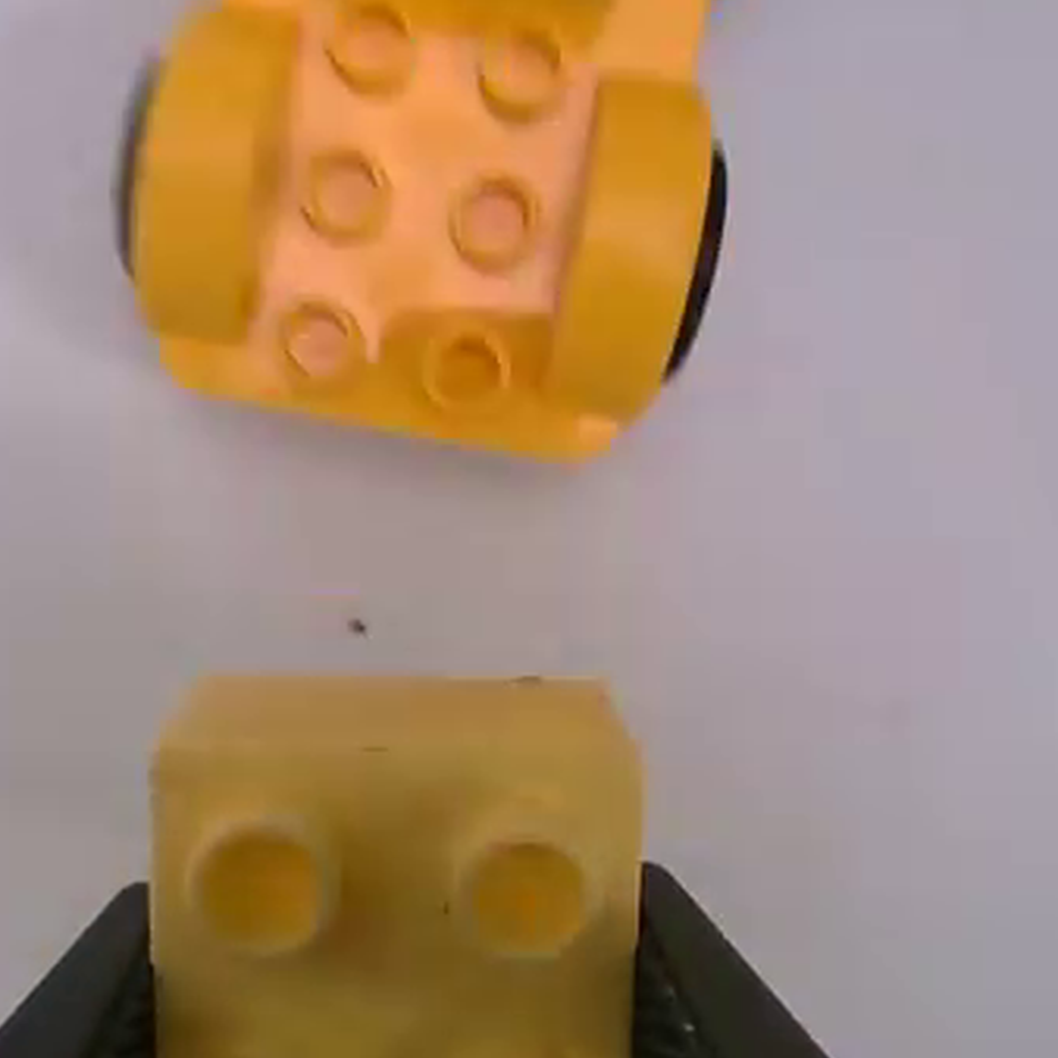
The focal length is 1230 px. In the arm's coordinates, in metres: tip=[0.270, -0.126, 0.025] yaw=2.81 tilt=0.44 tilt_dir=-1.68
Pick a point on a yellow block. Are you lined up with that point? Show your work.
Yellow block: at (399, 943)
Spot straight below the gripper: (393, 943)
Offset right in the picture ~ 0.002 m
Offset up in the picture ~ 0.006 m
Picture right, in the arm's axes = (cos(yaw), sin(yaw)) = (cos(2.81), sin(2.81)) = (-0.946, 0.326)
Picture up, in the arm's axes = (-sin(yaw), cos(yaw)) = (-0.326, -0.946)
Move = offset right * picture right + offset up * picture up = 0.002 * (-0.946, 0.326) + 0.006 * (-0.326, -0.946) = (-0.004, -0.005) m
Goal = tip + move = (0.270, -0.126) + (-0.004, -0.005) = (0.266, -0.131) m
Distance to move = sqrt((-0.004)**2 + (-0.005)**2) = 0.006 m
Lined up (within 0.02 m)? 0.006 < 0.02, so yes
